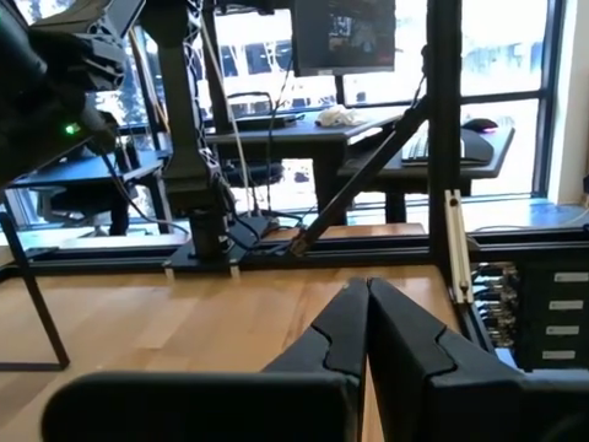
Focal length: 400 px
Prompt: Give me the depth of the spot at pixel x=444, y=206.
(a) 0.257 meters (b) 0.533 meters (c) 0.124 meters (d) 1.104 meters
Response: (b) 0.533 meters

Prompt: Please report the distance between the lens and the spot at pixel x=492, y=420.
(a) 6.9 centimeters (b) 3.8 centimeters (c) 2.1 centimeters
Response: (b) 3.8 centimeters

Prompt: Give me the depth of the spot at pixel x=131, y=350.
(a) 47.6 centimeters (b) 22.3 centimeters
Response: (a) 47.6 centimeters

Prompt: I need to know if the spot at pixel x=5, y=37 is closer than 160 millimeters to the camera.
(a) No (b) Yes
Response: (a) No

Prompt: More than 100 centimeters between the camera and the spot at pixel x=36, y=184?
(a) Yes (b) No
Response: (a) Yes

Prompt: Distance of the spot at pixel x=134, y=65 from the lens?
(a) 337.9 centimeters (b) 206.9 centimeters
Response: (a) 337.9 centimeters

